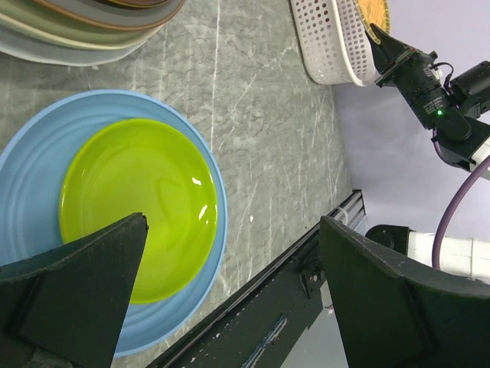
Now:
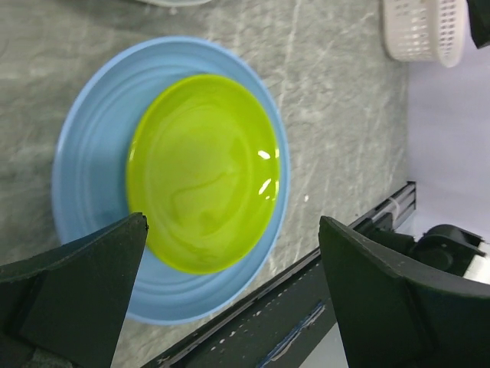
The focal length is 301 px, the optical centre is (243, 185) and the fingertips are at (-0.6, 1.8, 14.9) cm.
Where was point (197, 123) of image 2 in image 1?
[129, 162]
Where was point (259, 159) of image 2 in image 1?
[194, 188]
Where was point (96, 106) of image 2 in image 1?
[23, 160]
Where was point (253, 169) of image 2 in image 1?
[189, 197]
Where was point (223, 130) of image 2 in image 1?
[156, 166]
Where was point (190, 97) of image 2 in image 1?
[119, 140]
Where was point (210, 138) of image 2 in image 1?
[143, 174]
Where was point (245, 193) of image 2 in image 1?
[186, 220]
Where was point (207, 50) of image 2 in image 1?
[130, 98]
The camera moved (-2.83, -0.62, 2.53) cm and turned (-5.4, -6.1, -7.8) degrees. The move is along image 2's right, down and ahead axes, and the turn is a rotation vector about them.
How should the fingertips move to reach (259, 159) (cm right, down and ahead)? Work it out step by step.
In image 1: (194, 188)
Lens distortion: small
With the camera's turn undone = (194, 188) rotated by (5.4, 6.1, 7.8) degrees = (228, 155)
Disparity in x = 228 - 259 = -31 px
Pixels from centre = 228 - 243 = -15 px
Depth = (focal length * move right - pixels from centre * move ahead) / disparity = (301 * (-2.83) - (-15) * 2.53) / (-31) = (-851.83 - (-37.95)) / (-31) = -813.88 / (-31) = 26.3 cm
Right of the camera = (x - centre x) * depth / focal length = (259 - 243) * 26.3 / 301 = 1.4 cm
Down from the camera = (y - centre y) * depth / focal length = (159 - 185) * 26.3 / 301 = -2.3 cm
Offset = (right, down, depth) - fingertips = (1.4, -2.3, 26.3) - (-0.6, 1.8, 14.9) = (2.0, -4.1, 11.4) cm
If I closed now, would that point be between the fingertips? no
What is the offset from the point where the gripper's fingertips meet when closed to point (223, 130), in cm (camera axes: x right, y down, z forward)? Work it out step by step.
In image 1: (156, 166)
Lens distortion: small
With the camera's turn undone = (156, 166) rotated by (5.4, 6.1, 7.8) degrees = (194, 129)
Disparity in x = 194 - 223 = -29 px
Pixels from centre = 194 - 243 = -49 px
Depth = (focal length * move right - pixels from centre * move ahead) / disparity = (301 * (-2.83) - (-49) * 2.53) / (-29) = (-851.83 - (-123.97)) / (-29) = -727.86 / (-29) = 25.1 cm
Right of the camera = (x - centre x) * depth / focal length = (223 - 243) * 25.1 / 301 = -1.7 cm
Down from the camera = (y - centre y) * depth / focal length = (130 - 185) * 25.1 / 301 = -4.6 cm
Offset = (right, down, depth) - fingertips = (-1.7, -4.6, 25.1) - (-0.6, 1.8, 14.9) = (-1.1, -6.4, 10.2) cm
If I closed now, would that point be between the fingertips? no
